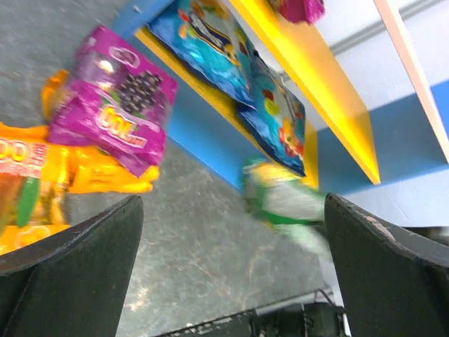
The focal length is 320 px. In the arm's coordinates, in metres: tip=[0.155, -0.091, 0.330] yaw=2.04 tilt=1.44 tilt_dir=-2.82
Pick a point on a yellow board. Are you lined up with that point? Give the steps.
Yellow board: pixel (294, 42)
Where the gripper would land if lowered straight down: (4, 275)
Gap right in the picture ~ 0.194 m
Gap up in the picture ~ 0.318 m
Picture right, in the arm's axes = (cos(yaw), sin(yaw)) = (cos(2.04), sin(2.04)) = (-0.452, 0.892)
Picture up, in the arm's axes = (-sin(yaw), cos(yaw)) = (-0.892, -0.452)
Move = gap right * picture right + gap up * picture up = 0.194 * (-0.452, 0.892) + 0.318 * (-0.892, -0.452) = (-0.371, 0.029) m
Target = tip + move = (0.155, -0.091) + (-0.371, 0.029) = (-0.216, -0.062) m
Distance to move = sqrt((-0.371)**2 + 0.029**2) = 0.372 m
Lined up (within 0.02 m)? 0.372 >= 0.02, so no
